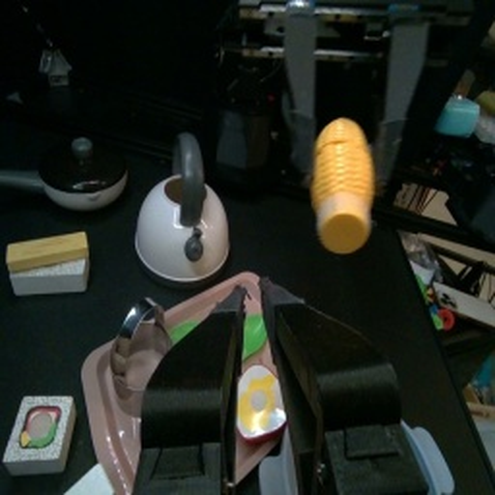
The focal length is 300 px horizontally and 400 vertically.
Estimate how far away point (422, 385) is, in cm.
35.1
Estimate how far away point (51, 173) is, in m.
0.403
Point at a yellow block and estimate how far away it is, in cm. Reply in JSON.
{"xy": [45, 252], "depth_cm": 32.2}
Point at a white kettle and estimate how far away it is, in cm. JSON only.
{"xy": [182, 229], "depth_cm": 34.6}
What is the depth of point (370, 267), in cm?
47.3
